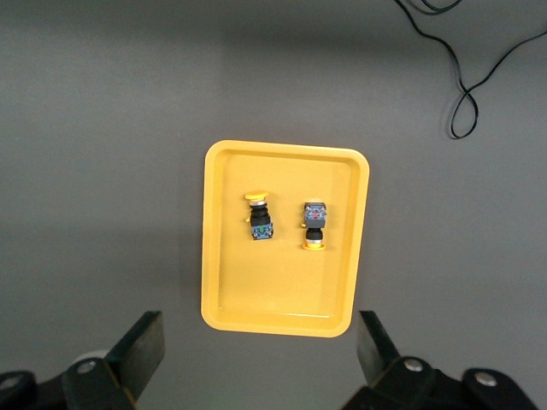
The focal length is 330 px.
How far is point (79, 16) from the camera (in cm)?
52.3
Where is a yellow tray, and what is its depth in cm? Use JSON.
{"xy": [267, 285], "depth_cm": 60.0}
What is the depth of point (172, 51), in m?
0.530
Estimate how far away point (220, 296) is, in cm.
60.5
